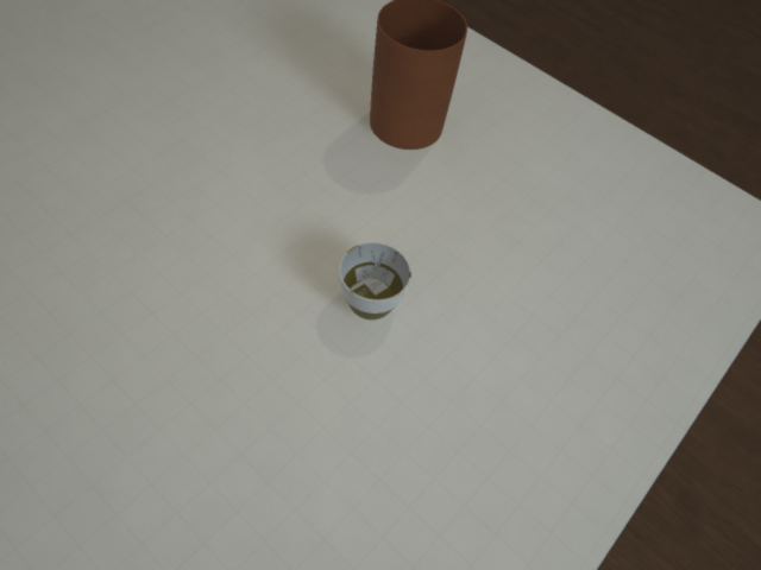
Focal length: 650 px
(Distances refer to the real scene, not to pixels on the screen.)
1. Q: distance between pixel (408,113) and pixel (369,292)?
Around 164 mm
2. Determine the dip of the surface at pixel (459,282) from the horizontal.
Around 0°
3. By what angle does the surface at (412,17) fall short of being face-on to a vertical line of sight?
Around 90°
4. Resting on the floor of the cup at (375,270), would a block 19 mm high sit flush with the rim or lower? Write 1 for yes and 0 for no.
1
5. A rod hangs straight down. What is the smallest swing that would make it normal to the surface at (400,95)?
Around 89°
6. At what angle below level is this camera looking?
Around 55°
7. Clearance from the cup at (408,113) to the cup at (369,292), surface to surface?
Around 138 mm
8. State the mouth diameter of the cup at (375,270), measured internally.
Around 48 mm
